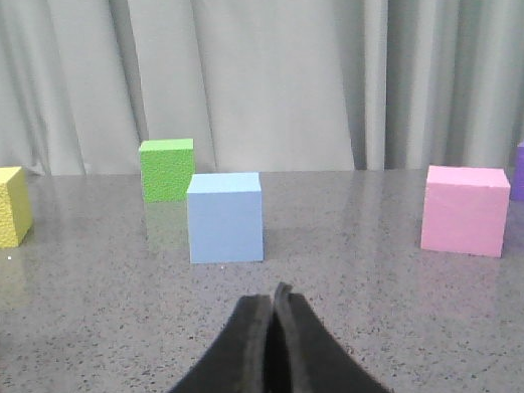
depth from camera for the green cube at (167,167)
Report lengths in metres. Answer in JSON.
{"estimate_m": 0.561}
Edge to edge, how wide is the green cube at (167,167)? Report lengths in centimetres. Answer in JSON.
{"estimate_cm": 5.9}
